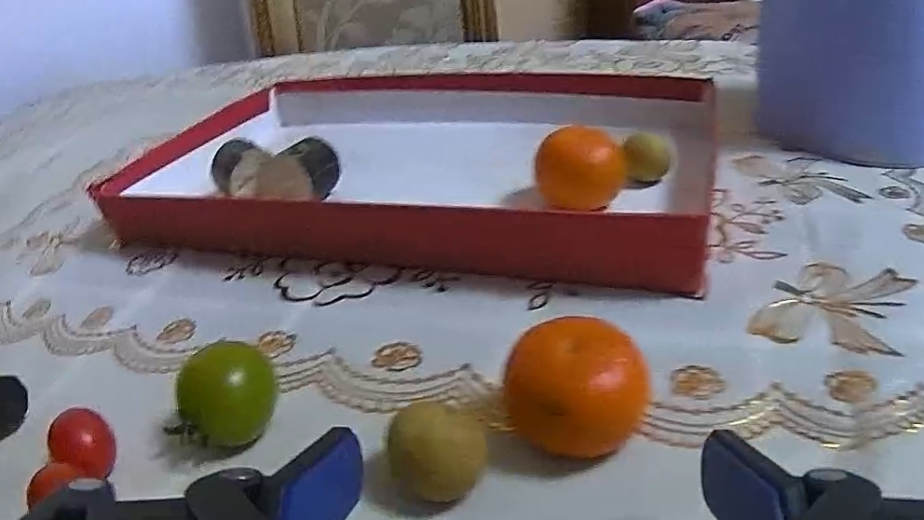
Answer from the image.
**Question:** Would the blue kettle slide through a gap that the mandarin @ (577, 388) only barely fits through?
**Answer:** no

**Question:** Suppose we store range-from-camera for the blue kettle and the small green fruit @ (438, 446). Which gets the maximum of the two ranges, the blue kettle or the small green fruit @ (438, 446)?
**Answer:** the blue kettle

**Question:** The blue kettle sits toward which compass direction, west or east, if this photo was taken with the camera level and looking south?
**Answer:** west

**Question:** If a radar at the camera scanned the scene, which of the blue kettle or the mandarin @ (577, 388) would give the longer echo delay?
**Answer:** the blue kettle

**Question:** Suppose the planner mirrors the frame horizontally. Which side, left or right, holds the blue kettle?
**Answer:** left

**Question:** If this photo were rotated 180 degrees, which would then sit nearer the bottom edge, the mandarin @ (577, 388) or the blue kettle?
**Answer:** the blue kettle

